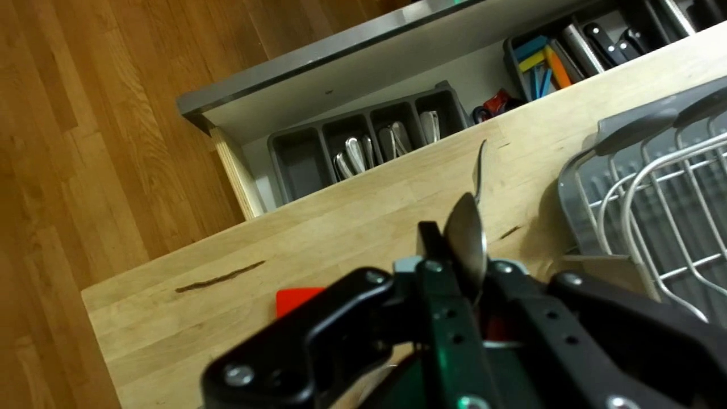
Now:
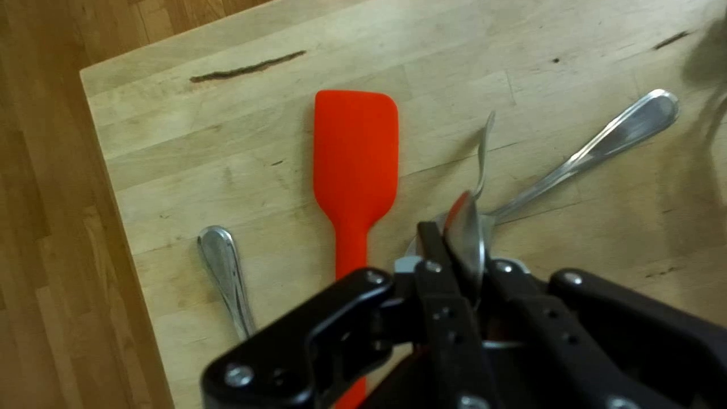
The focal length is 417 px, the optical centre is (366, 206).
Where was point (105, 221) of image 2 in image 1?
[44, 349]
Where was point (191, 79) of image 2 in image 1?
[176, 290]
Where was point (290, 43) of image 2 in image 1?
[252, 256]
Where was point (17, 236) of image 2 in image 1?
out of view
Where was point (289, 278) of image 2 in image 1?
out of view
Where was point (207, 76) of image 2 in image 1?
[189, 286]
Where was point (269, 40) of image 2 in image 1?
[236, 255]
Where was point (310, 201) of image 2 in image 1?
hidden
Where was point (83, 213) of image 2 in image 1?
[17, 344]
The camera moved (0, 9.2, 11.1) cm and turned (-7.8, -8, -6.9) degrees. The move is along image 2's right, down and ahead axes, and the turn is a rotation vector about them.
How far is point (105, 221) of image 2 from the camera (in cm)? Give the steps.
Same point in image 1: (44, 349)
Lens distortion: small
With the camera's turn undone = (44, 349) rotated by (7.8, 8, 6.9) degrees = (126, 247)
Parallax in y = 247 - 221 = 26 px
Pixels from centre = 247 - 206 = 41 px
Depth = (focal length * move down - pixels from centre * move ahead) / parallax = (417 * 9.2 - 41 * 11.1) / 26 = (3836.4 - 455.1) / 26 = 3381.3 / 26 = 130.1 cm
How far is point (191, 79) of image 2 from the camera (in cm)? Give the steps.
Same point in image 1: (176, 290)
Lens distortion: small
With the camera's turn undone = (176, 290) rotated by (7.8, 8, 6.9) degrees = (240, 211)
Parallax in y = 211 - 79 = 132 px
Pixels from centre = 211 - 206 = 5 px
Depth = (focal length * move down - pixels from centre * move ahead) / parallax = (417 * 9.2 - 5 * 11.1) / 132 = (3836.4 - 55.5) / 132 = 3780.9 / 132 = 28.6 cm
